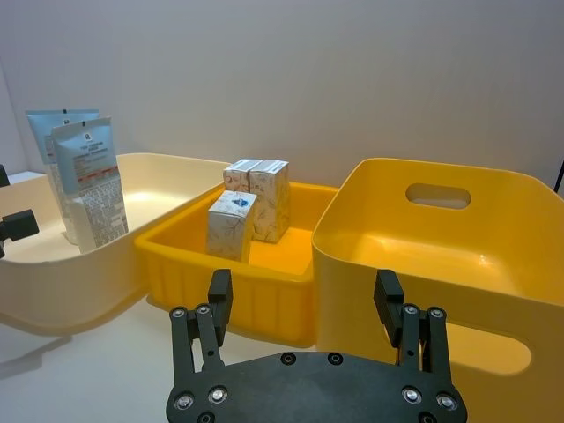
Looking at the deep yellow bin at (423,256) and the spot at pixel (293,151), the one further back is the spot at pixel (293,151).
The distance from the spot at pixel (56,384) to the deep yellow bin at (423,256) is 41.1 cm.
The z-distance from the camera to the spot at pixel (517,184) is 40.7 cm.
